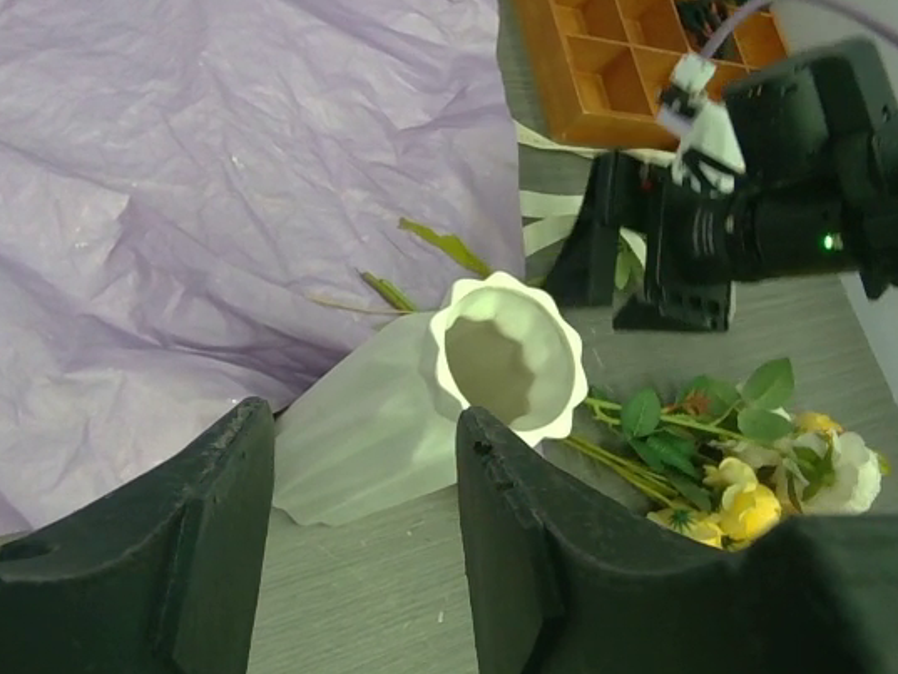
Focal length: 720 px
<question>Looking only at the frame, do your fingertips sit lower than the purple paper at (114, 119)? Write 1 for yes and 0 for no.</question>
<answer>1.</answer>
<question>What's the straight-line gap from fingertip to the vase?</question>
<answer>170 mm.</answer>
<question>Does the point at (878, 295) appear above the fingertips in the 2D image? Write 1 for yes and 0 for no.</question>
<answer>1.</answer>
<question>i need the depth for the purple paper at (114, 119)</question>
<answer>505 mm.</answer>
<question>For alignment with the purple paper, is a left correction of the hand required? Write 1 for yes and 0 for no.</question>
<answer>1</answer>
